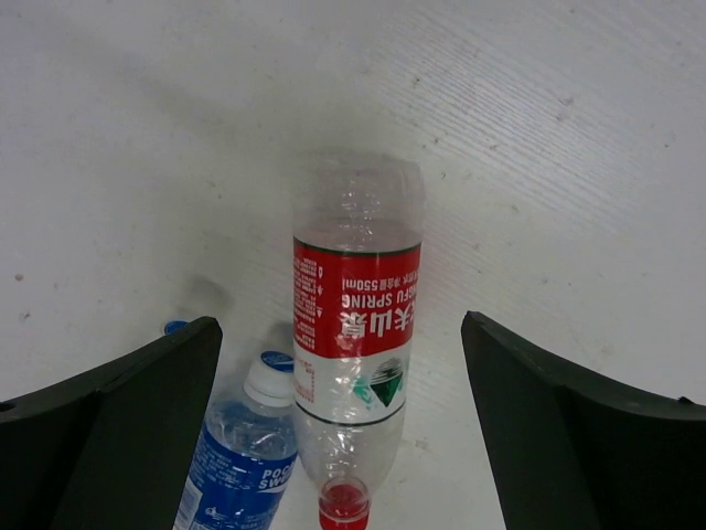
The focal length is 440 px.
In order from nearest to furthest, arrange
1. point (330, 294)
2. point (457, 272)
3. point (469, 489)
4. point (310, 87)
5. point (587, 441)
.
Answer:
1. point (587, 441)
2. point (330, 294)
3. point (310, 87)
4. point (457, 272)
5. point (469, 489)

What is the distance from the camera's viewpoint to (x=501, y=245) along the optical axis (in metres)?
0.25

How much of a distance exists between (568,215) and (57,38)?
0.29 meters

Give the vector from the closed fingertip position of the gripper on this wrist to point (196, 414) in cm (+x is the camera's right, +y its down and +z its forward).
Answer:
(-4.2, 2.4, -2.0)

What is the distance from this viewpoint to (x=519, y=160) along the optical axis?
23.1cm

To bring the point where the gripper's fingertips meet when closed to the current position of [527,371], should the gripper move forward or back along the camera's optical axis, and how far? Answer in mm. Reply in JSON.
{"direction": "back", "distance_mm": 57}

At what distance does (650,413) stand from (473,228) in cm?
18.8

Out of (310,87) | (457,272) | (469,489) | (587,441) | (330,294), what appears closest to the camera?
(587,441)

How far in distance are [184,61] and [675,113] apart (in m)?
0.25

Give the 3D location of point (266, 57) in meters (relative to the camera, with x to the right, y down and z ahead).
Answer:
(-0.046, -0.109, 0.224)

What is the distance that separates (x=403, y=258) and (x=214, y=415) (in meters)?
0.15

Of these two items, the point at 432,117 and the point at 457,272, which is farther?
the point at 457,272

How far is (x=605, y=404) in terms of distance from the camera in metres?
0.07

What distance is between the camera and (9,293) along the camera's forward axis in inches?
11.03

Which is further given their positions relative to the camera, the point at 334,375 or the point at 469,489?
the point at 469,489

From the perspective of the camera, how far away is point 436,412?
0.935 feet

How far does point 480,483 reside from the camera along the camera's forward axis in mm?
301

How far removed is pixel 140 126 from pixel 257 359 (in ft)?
0.48

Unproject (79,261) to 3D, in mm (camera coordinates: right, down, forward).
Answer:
(-171, -4, 269)

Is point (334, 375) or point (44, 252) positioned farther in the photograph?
point (44, 252)

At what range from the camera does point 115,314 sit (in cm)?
27.9

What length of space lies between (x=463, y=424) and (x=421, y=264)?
4.54 inches

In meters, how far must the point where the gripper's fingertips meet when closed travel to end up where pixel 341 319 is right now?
0.05

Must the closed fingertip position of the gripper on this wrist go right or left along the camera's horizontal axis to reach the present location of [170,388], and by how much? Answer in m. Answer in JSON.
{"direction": "left", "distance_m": 0.042}

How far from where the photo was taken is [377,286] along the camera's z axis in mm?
194

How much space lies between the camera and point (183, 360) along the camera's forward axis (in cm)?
12.0

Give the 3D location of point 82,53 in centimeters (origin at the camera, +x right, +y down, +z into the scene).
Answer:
(-14.6, -11.5, 23.0)
